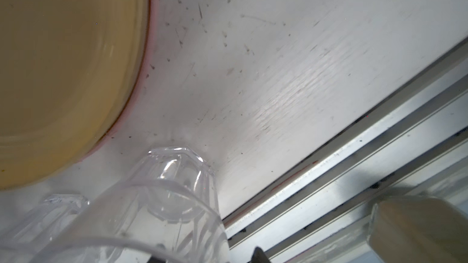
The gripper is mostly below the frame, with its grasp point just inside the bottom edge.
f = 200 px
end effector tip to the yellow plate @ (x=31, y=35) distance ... 0.139 m
